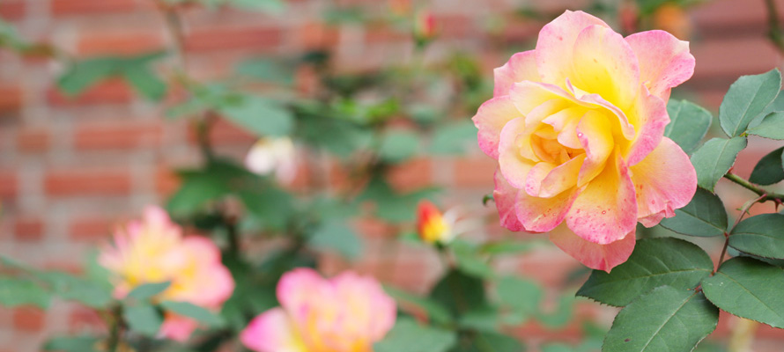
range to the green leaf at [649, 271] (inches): 14.3
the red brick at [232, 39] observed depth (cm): 142.6
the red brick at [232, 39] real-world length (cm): 16.5
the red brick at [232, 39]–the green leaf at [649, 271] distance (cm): 116.5
